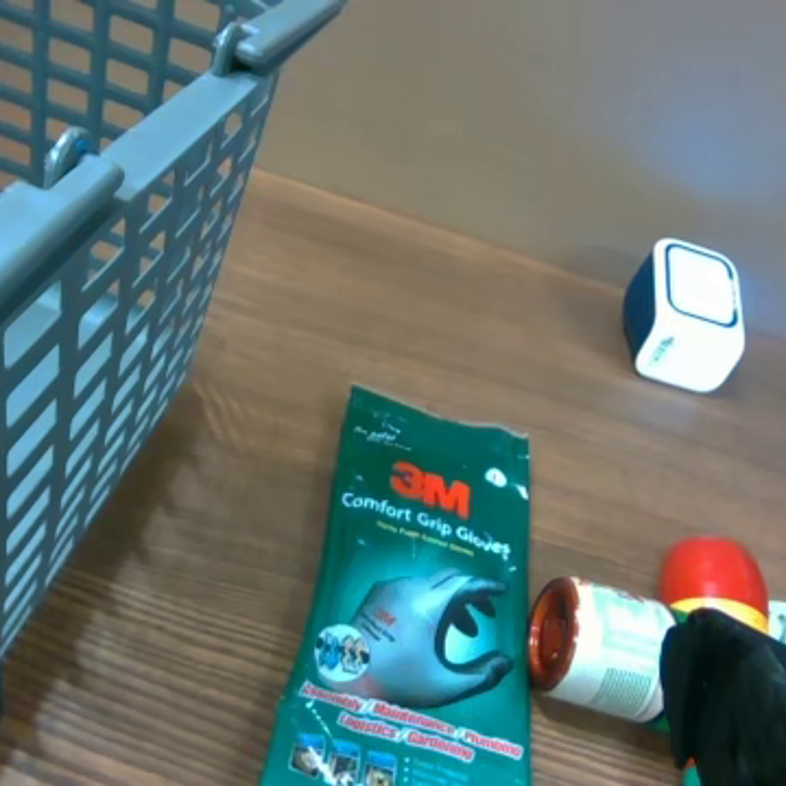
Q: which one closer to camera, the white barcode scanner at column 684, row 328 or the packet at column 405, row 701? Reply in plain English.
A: Depth-wise, of the white barcode scanner at column 684, row 328 and the packet at column 405, row 701, the nearer is the packet.
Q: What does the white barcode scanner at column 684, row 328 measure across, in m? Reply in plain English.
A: The estimated width of the white barcode scanner at column 684, row 328 is 0.108 meters.
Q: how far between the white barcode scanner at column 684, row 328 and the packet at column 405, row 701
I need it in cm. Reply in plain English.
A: As the crow flies, the white barcode scanner at column 684, row 328 to the packet at column 405, row 701 is 43.2 centimeters.
